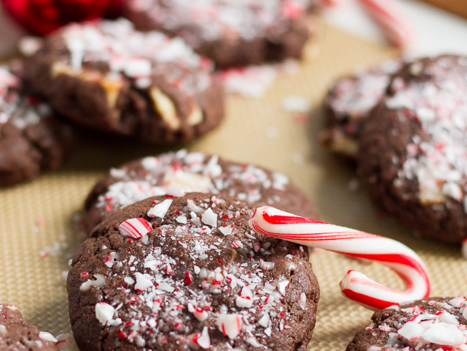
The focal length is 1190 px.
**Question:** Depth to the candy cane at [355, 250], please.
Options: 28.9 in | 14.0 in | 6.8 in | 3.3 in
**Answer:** 14.0 in

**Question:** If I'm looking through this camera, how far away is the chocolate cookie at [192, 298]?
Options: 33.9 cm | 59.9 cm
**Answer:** 33.9 cm

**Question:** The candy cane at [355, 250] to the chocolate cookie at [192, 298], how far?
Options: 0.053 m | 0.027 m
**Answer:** 0.053 m

